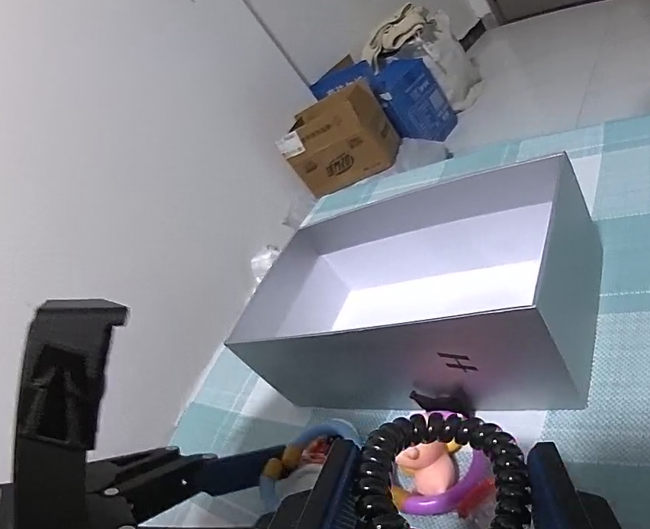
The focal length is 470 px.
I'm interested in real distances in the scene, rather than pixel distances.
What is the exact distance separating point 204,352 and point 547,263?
114.6 cm

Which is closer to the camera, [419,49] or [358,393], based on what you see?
[358,393]

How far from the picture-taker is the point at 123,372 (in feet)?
3.454

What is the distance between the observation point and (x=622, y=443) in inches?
5.43

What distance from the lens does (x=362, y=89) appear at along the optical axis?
1.253 metres

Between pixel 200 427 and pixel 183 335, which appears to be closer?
pixel 200 427

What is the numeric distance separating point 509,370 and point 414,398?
54mm

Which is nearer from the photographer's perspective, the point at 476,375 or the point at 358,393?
the point at 476,375

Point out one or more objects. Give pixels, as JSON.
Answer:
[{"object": "black spiral hair tie", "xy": [503, 490]}]

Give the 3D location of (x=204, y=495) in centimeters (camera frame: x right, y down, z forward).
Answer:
(-8.7, 14.5, 27.8)

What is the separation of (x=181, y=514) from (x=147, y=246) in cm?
93.3

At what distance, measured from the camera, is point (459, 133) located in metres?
1.467

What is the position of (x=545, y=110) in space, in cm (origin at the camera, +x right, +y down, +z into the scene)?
(63.3, -49.0, 126.3)

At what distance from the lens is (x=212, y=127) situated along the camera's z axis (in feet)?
4.100

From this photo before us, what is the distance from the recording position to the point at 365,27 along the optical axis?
5.527 feet

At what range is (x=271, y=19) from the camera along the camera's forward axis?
1388mm

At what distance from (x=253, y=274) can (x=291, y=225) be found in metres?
0.186

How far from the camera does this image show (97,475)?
186 millimetres
